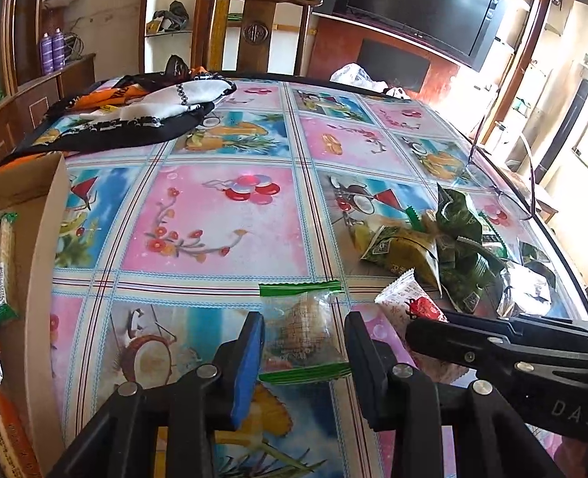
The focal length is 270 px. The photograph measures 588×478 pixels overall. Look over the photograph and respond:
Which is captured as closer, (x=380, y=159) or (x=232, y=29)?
(x=380, y=159)

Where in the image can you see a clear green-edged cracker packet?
[301, 331]

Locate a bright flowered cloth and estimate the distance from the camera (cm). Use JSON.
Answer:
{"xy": [218, 216], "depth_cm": 19.9}

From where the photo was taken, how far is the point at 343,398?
0.410 feet

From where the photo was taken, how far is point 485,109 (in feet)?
5.426

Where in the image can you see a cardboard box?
[37,224]

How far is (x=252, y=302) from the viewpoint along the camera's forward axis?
157mm

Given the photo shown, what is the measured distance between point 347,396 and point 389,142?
33.8cm

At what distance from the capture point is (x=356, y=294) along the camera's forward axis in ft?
0.562

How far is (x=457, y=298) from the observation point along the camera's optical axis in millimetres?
176

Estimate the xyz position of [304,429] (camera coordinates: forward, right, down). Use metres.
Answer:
(0.111, 0.004, 0.095)

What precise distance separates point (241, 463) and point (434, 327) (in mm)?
115

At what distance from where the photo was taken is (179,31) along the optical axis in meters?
0.952

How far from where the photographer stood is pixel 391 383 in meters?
0.071

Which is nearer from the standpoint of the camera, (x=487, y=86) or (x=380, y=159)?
(x=380, y=159)

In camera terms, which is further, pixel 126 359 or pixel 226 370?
pixel 126 359

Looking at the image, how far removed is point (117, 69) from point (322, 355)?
1735 millimetres

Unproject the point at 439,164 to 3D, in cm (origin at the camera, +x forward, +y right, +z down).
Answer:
(34.3, 21.0, -10.9)

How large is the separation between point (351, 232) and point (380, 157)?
15.4cm

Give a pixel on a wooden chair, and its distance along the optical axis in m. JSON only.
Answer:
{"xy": [257, 27], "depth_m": 0.789}

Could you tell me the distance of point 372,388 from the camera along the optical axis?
7.2 centimetres
